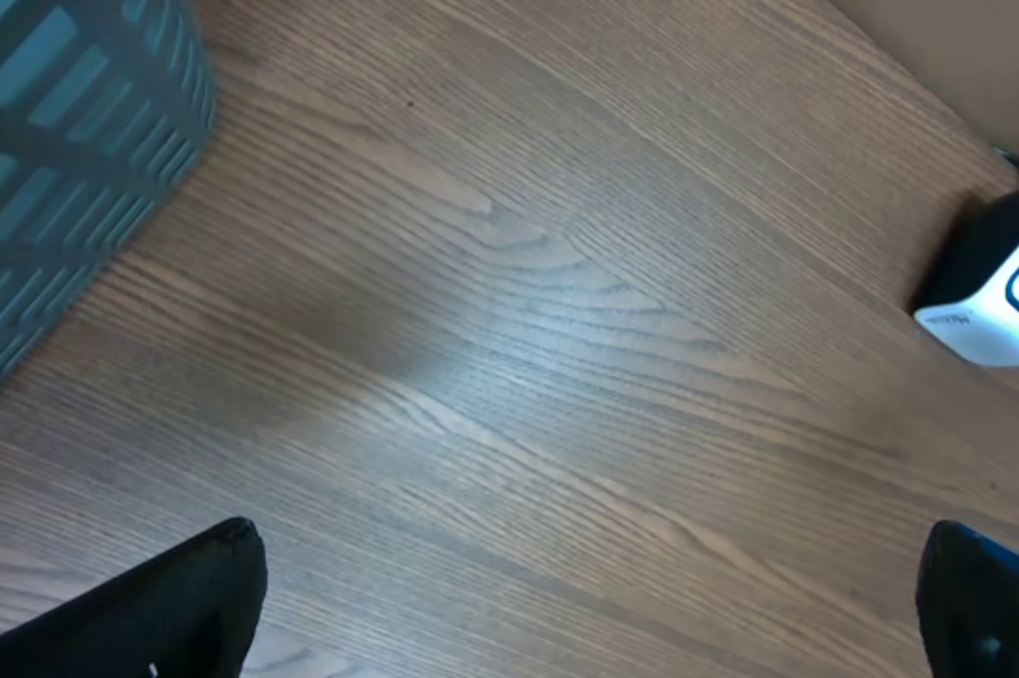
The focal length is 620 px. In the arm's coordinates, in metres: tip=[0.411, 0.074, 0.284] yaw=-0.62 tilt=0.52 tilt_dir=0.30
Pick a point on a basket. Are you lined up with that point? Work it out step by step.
Basket: at (64, 165)
Spot straight below the gripper: (420, 367)
Gap right in the picture ≈ -0.121 m
Gap up in the picture ≈ 0.080 m
Picture right, in the arm's axes = (cos(yaw), sin(yaw)) = (cos(-0.62), sin(-0.62)) = (0.814, -0.581)
Picture up, in the arm's axes = (-sin(yaw), cos(yaw)) = (0.581, 0.814)
Move = gap right × picture right + gap up × picture up = -0.121 × (0.814, -0.581) + 0.080 × (0.581, 0.814) = (-0.052, 0.135) m
Goal = tip + move = (0.411, 0.074) + (-0.052, 0.135) = (0.359, 0.209) m
Distance to move = √((-0.052)² + 0.135²) = 0.145 m
Lined up (within 0.02 m)? 0.145 ≥ 0.02, so no
